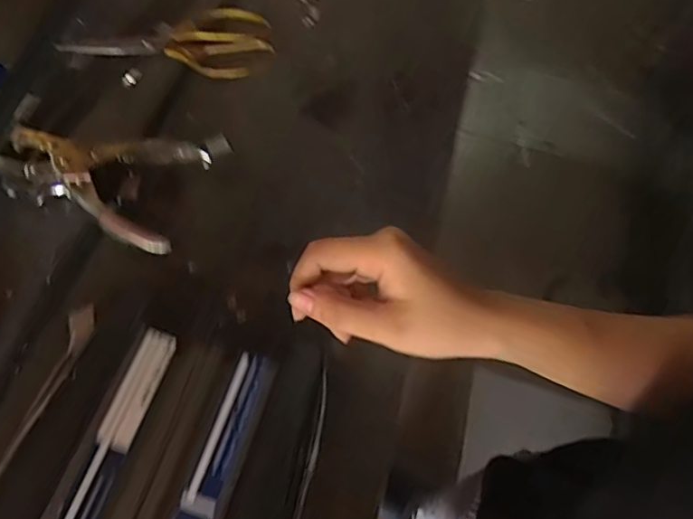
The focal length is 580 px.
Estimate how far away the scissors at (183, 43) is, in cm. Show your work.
Opposite edges: (54, 45), (274, 47)
Actual size across the line of sight ≈ 20.9 cm
Apparent size = √((274 - 54)² + (47 - 45)²) = 220 px
Depth = focal length · actual size / apparent size = 580 · 20.9 / 220 = 55.1 cm
